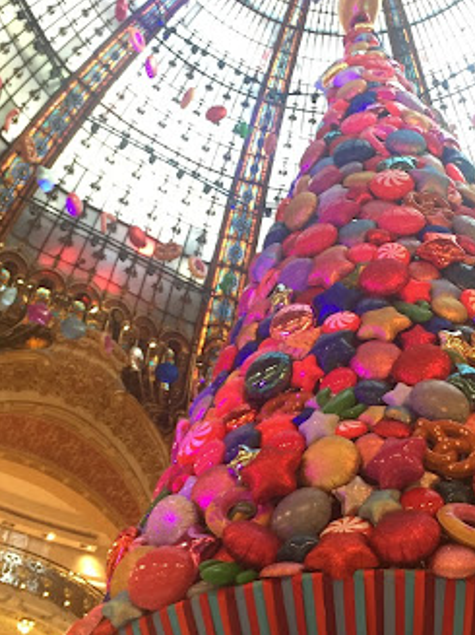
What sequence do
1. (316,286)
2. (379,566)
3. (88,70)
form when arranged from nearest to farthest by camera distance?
1. (379,566)
2. (316,286)
3. (88,70)

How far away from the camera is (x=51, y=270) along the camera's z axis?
15.5 meters

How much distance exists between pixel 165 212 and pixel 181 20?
353 centimetres

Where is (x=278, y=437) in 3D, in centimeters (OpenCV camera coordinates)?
(18, 51, 398)

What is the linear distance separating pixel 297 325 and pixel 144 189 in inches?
482

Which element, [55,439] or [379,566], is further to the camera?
[55,439]

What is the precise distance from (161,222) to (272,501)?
13.2 metres

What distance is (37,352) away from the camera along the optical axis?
15.5 meters

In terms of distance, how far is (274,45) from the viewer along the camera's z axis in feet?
54.5

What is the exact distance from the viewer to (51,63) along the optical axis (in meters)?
15.2

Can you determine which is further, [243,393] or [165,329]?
[165,329]

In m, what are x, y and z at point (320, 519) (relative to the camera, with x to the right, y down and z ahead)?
(0.33, 0.77, 3.54)

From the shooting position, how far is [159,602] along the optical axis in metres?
3.54

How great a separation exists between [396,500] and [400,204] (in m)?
2.22

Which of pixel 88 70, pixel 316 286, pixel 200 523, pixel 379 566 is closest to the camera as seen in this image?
pixel 379 566

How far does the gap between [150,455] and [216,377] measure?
11.2 m

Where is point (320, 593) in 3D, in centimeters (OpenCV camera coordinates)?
(30, 95, 325)

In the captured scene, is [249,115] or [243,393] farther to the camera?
[249,115]

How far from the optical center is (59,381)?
1585 centimetres

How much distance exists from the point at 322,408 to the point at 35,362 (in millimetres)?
12154

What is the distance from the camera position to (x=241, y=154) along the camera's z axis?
55.4 ft

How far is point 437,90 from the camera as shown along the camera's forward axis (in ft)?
53.7

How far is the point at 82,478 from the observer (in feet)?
54.5
